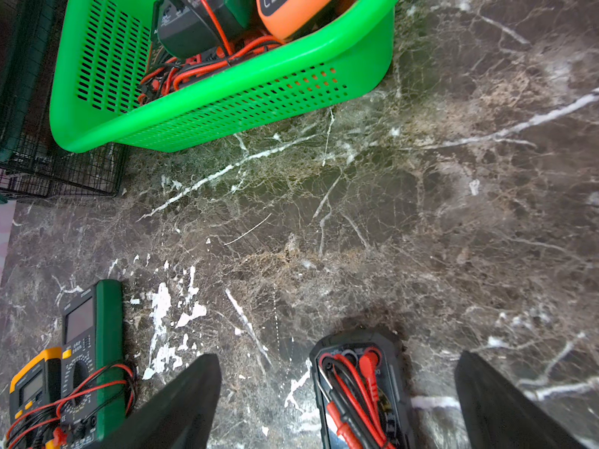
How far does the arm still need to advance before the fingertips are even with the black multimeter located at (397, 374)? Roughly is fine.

4 centimetres

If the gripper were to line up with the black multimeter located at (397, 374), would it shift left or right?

right

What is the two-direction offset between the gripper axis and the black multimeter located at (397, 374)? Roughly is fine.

4 centimetres to the right; 7 centimetres down

